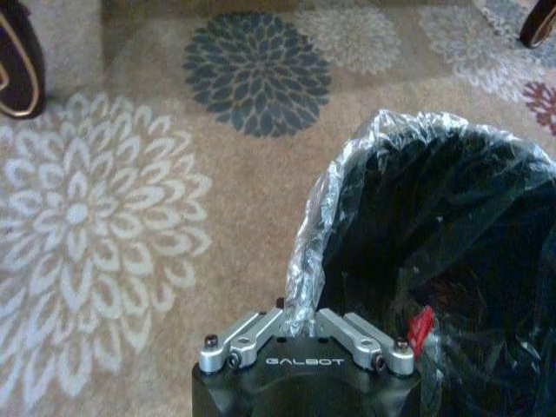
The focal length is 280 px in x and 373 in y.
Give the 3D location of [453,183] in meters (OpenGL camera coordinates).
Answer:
(0.136, 0.015, -0.219)

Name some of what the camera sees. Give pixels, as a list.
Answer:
- clear liner bag (317,235)

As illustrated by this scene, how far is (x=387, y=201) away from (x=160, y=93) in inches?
21.74

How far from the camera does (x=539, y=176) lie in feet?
0.612

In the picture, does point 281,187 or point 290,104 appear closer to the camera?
point 281,187

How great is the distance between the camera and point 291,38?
0.777 m

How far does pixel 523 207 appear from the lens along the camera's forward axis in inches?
7.74

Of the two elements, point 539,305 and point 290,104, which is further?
point 290,104

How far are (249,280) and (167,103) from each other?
0.348 metres

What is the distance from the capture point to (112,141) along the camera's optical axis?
542 mm

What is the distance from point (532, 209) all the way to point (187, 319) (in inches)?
16.61

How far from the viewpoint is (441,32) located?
0.939 meters

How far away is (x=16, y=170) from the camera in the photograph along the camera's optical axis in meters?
0.483

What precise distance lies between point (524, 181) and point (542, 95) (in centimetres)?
99.1

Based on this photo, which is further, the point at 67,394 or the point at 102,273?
the point at 102,273

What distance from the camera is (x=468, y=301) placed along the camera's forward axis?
24.6 centimetres

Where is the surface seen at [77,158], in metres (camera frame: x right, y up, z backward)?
(-0.373, 0.070, -0.514)

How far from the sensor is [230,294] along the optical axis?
46.3 cm
